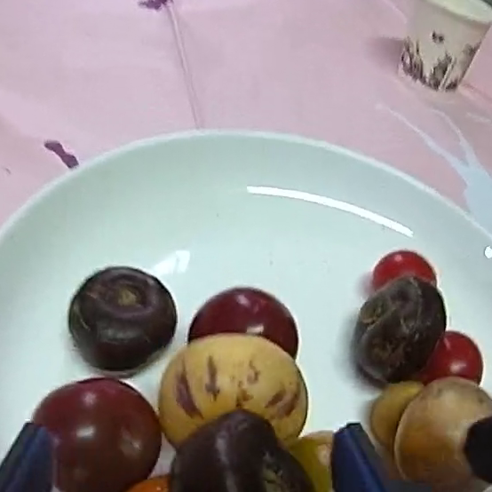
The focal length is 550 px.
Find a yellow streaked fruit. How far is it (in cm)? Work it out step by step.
Position in the image: (234, 388)
Opposite edges: (158, 391), (307, 386)
Size in pixels = sqrt((307 - 158)^2 + (391 - 386)^2) = 149 px
True size: about 4.3 cm
Depth = focal length * true size / size in pixels = 550 * 4.3 / 149 = 15.9 cm
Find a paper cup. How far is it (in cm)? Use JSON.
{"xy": [443, 33], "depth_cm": 34.9}
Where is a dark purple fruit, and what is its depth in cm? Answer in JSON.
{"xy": [243, 491], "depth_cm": 11.9}
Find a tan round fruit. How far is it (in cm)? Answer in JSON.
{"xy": [443, 436], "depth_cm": 15.3}
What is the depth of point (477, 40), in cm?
34.9
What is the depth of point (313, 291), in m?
0.24
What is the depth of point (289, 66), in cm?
38.1
